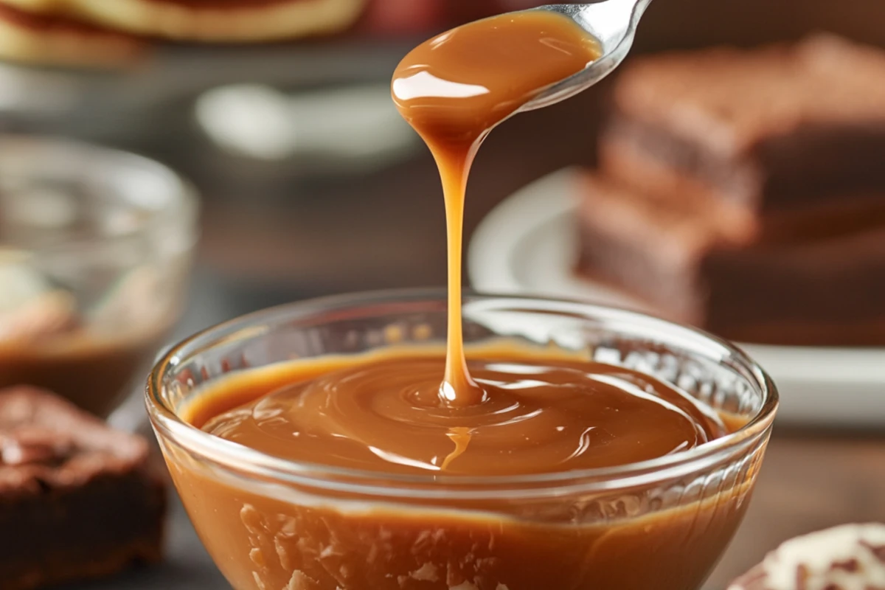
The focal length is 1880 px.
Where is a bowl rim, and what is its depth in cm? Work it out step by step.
Pixel: (446, 483)
Edge pixels: (150, 408), (774, 417)
Size in the image = sqrt((774 - 150)**2 + (417 - 408)**2) = 624 px
Real size ~ 9.4 cm
Distance = focal length * real size / size in the image = 1880 * 9.4 / 624 = 28.3 cm
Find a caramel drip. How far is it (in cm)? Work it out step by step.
Pixel: (468, 114)
Edge pixels: (442, 398), (500, 16)
Size in the image = sqrt((500 - 442)**2 + (398 - 16)**2) = 386 px
Real size ~ 6.6 cm
Distance = focal length * real size / size in the image = 1880 * 6.6 / 386 = 32.1 cm
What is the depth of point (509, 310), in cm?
36.2
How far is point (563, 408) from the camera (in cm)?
31.3
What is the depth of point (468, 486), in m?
0.269
